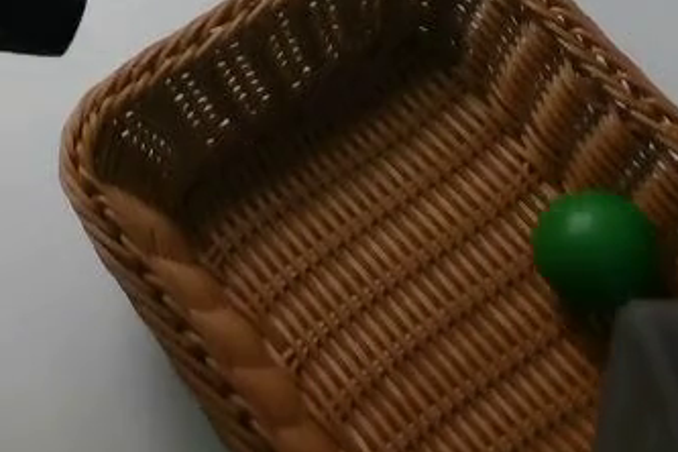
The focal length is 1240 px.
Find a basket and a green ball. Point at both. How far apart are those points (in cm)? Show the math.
Basket: at (312, 180), depth ≈ 50.2 cm
Green ball: at (597, 251), depth ≈ 45.0 cm
Gap across the image ≈ 10.1 cm
Depth gap = 50.2 - 45.0 = 5.2 cm
Straight-line distance = √(gap across the image² + depth gap²) = √(10.1² + 5.2²) = 11.4 cm
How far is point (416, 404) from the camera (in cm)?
45.8
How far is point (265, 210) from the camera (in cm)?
49.6
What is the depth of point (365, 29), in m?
0.52
